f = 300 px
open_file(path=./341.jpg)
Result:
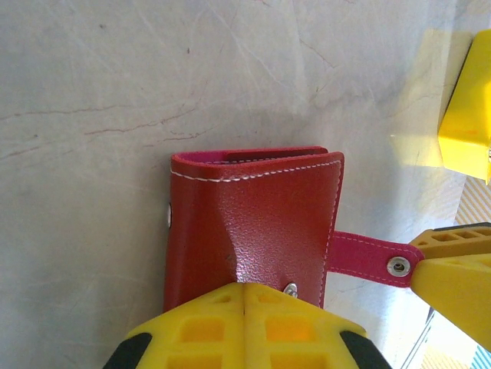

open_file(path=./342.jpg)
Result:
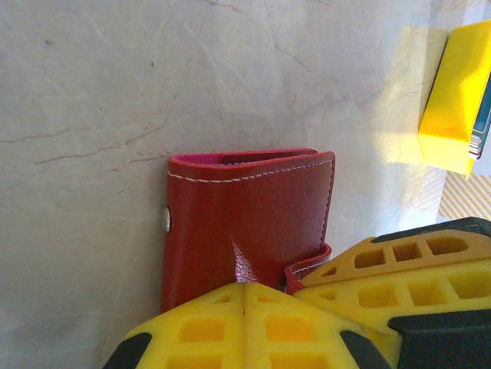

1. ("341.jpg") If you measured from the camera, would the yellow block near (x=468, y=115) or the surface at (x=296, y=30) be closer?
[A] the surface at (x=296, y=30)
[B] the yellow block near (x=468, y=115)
[A]
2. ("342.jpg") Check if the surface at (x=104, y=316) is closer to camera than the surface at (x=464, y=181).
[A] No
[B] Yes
[B]
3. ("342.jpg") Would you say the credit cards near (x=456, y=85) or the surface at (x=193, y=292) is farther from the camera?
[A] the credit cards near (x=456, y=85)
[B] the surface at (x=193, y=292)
[A]
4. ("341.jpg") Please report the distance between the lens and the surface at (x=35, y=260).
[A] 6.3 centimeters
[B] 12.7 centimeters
[A]
